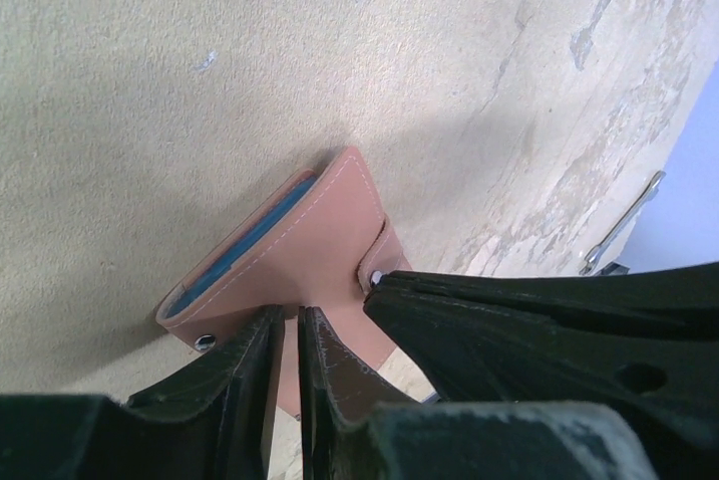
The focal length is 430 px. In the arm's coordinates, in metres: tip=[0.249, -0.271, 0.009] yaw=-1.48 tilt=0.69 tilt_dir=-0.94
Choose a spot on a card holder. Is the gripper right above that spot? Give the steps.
Card holder: pixel (298, 249)
Going straight down, the gripper lands at: (260, 289)
Error right in the image ≈ 0.006 m
Error up in the image ≈ 0.023 m
Image right, in the arm's axes = (cos(yaw), sin(yaw)) = (cos(-1.48), sin(-1.48)) = (0.091, -0.996)
Image up, in the arm's axes = (-sin(yaw), cos(yaw)) = (0.996, 0.091)
Move = error right · image right + error up · image up = 0.006 · (0.091, -0.996) + 0.023 · (0.996, 0.091) = (0.023, -0.004) m
Target = tip + move = (0.249, -0.271) + (0.023, -0.004) = (0.272, -0.275) m
Distance to move = √(0.023² + (-0.004)²) = 0.023 m
Lined up (within 0.02 m)? 0.023 ≥ 0.02, so no
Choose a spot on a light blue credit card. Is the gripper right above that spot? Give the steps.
Light blue credit card: pixel (250, 242)
Going straight down, the gripper lands at: (260, 289)
Error right in the image ≈ -0.009 m
Error up in the image ≈ 0.027 m
Image right, in the arm's axes = (cos(yaw), sin(yaw)) = (cos(-1.48), sin(-1.48)) = (0.091, -0.996)
Image up, in the arm's axes = (-sin(yaw), cos(yaw)) = (0.996, 0.091)
Move = error right · image right + error up · image up = -0.009 · (0.091, -0.996) + 0.027 · (0.996, 0.091) = (0.026, 0.011) m
Target = tip + move = (0.249, -0.271) + (0.026, 0.011) = (0.275, -0.260) m
Distance to move = √(0.026² + 0.011²) = 0.028 m
Lined up (within 0.02 m)? 0.028 ≥ 0.02, so no
